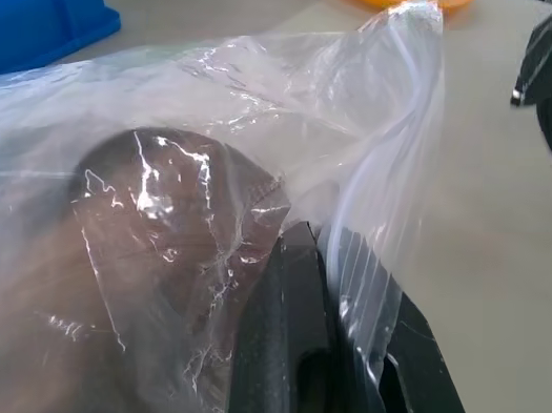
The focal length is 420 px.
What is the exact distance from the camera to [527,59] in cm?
14.6

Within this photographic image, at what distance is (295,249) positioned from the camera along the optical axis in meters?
0.076

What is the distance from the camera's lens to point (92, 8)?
0.360 m

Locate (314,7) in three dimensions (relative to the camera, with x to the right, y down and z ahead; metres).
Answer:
(0.044, -0.223, 0.466)

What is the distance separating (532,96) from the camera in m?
0.151

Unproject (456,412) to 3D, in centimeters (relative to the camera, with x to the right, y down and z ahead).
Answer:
(2.5, 2.9, 5.6)

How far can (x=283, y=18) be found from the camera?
1.449ft

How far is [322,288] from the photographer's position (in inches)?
2.67

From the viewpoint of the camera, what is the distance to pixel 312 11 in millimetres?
460

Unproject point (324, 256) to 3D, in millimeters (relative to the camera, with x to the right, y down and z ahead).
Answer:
(9, 9, 75)

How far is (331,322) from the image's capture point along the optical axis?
0.065m

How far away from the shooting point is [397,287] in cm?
6.7
